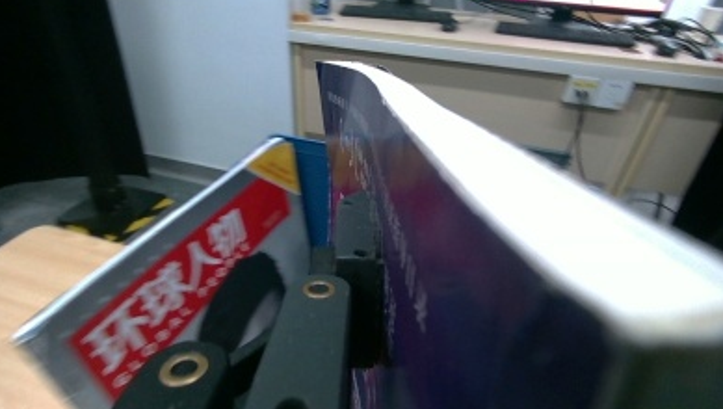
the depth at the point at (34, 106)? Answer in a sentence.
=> From the look of it, the point at (34, 106) is 1.44 m from the camera.
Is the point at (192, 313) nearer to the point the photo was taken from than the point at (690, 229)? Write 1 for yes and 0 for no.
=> 1
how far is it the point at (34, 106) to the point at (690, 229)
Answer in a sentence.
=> distance from the point at (34, 106) to the point at (690, 229) is roughly 2.16 m
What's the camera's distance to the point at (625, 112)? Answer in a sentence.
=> The point at (625, 112) is at a depth of 1.27 m.
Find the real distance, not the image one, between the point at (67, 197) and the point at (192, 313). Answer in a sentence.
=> Measured point to point, the point at (67, 197) and the point at (192, 313) are 1.86 m apart.
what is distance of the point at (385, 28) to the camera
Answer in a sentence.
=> Relative to the camera, the point at (385, 28) sits at a depth of 1.38 m.
